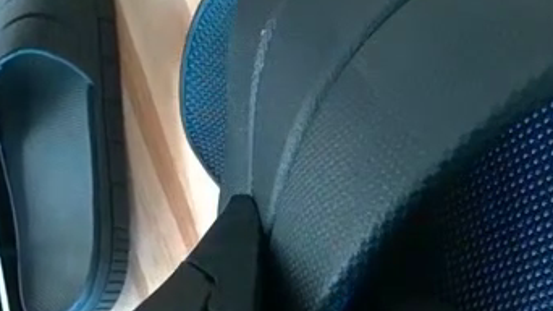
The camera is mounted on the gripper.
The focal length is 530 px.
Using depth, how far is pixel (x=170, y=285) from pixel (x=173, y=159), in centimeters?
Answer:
21.7 centimeters.
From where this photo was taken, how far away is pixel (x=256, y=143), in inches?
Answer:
3.9 inches.
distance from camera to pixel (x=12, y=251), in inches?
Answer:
12.6 inches.
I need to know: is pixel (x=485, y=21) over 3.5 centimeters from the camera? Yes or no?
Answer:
Yes.
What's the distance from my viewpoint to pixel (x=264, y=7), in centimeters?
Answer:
11.2 centimeters.
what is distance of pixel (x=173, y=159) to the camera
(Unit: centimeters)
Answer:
27.9 centimeters.
